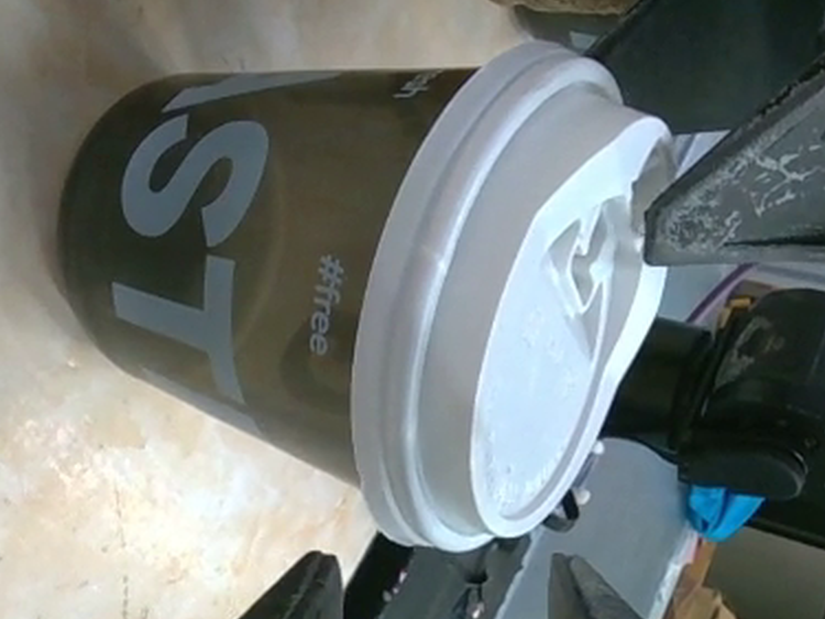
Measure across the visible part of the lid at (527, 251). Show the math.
Physical size ≈ 8.4 cm
Edges: (409, 542), (602, 69)
Apparent size = √((602 − 409)² + (542 − 69)²) = 511 px
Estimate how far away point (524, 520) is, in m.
0.176
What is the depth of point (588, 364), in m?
0.177
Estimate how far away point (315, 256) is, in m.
0.148
